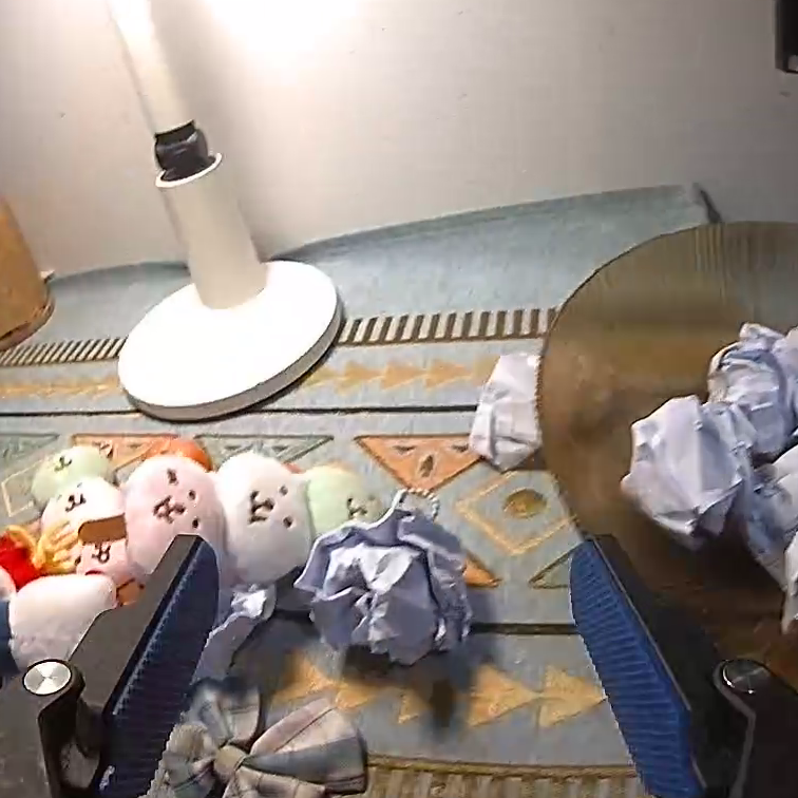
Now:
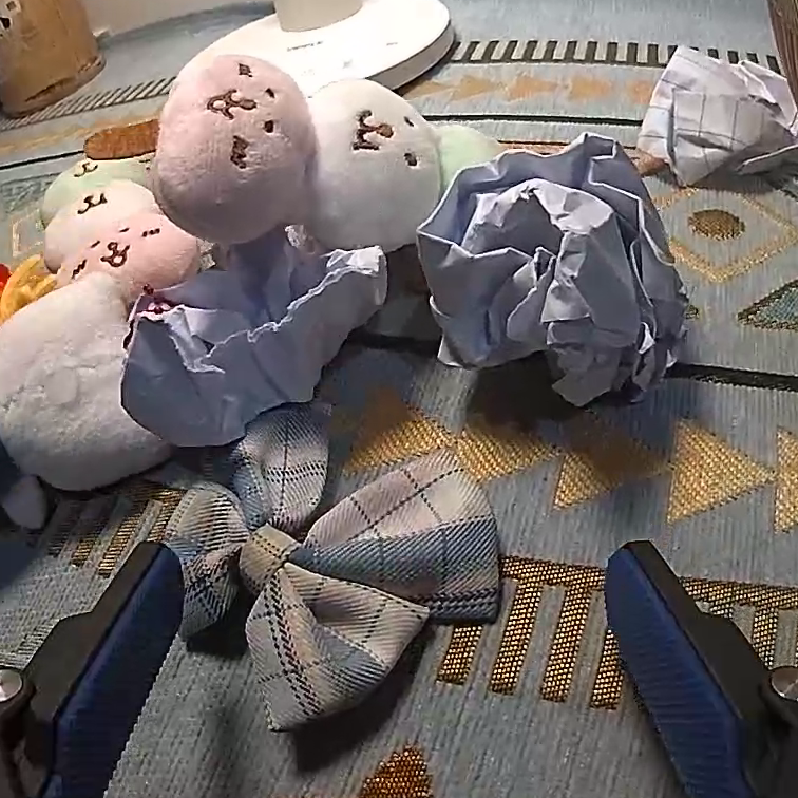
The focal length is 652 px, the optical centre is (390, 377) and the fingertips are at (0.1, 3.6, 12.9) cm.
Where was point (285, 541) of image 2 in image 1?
[239, 754]
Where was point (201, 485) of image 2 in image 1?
[184, 720]
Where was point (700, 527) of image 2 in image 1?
[489, 730]
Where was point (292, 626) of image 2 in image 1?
out of view
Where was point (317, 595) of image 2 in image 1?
[259, 783]
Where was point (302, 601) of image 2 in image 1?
[251, 786]
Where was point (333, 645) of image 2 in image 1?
out of view
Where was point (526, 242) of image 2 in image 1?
[359, 586]
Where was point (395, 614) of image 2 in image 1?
[305, 791]
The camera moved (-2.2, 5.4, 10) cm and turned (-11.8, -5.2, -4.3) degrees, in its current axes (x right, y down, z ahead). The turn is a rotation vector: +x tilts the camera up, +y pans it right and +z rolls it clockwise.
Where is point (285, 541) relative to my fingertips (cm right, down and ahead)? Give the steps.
Same point in image 1: (239, 754)
Lens distortion: too large to triangulate
Estimated depth ≈ 13.4 cm
Right of the camera = (x - centre x) × depth / focal length = (285 - 390) × 13.4 / 652 = -2.2 cm
Down from the camera = (y - centre y) × depth / focal length = (541 - 377) × 13.4 / 652 = 3.4 cm
Offset = (right, down, depth) - fingertips = (-2.2, 3.4, 13.4) - (0.1, 3.6, 12.9) = (-2.3, -0.2, 0.5) cm
Between the fingers? maybe
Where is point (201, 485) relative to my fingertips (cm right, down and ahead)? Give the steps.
Same point in image 1: (184, 720)
Lens distortion: too large to triangulate
Estimated depth ≈ 15.3 cm
Right of the camera ≈ -4.6 cm
Down from the camera ≈ 2.6 cm
Offset = (right, down, depth) - fingertips = (-4.6, 2.6, 15.3) - (0.1, 3.6, 12.9) = (-4.7, -1.0, 2.4) cm
Between the fingers? no
